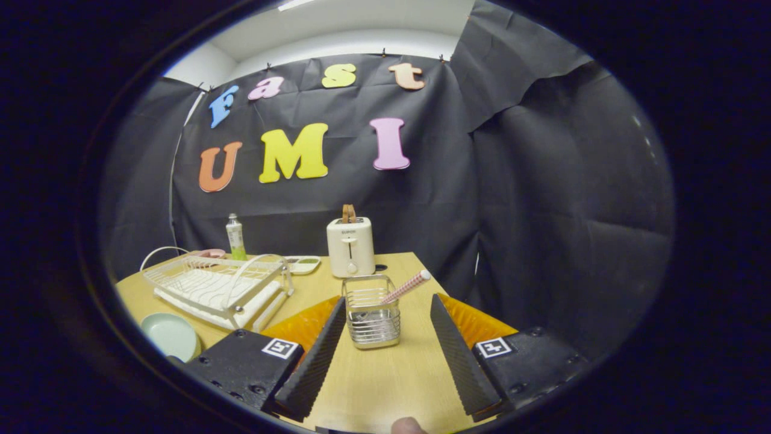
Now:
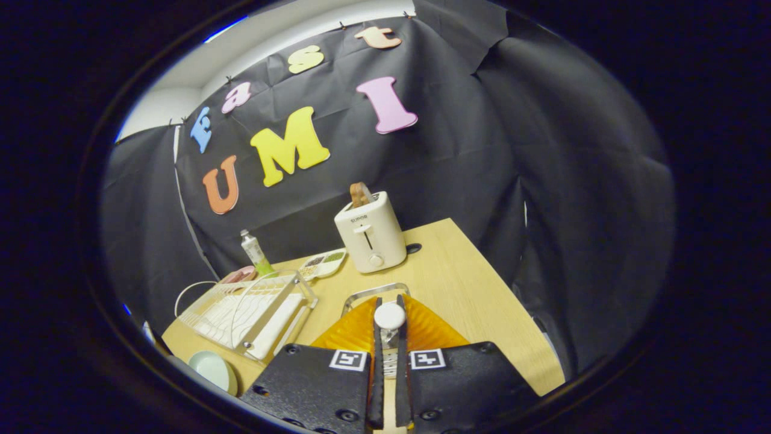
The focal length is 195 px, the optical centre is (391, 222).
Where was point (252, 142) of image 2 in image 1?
[262, 137]
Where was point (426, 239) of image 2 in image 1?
[392, 264]
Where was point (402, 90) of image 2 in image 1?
[405, 135]
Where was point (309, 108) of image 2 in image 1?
[325, 126]
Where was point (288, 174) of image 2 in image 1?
[284, 178]
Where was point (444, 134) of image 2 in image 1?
[427, 182]
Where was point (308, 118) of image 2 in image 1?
[320, 134]
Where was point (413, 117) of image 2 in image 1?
[406, 161]
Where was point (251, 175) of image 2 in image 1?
[249, 167]
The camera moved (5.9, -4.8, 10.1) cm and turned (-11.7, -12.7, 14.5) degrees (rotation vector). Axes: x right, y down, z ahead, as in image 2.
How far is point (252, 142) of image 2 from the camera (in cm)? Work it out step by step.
Match in image 1: (262, 137)
Lens distortion: too large to triangulate
Estimated depth ≈ 64.8 cm
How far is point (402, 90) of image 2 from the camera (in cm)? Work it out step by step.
Match in image 1: (405, 135)
Lens distortion: too large to triangulate
Estimated depth ≈ 57.6 cm
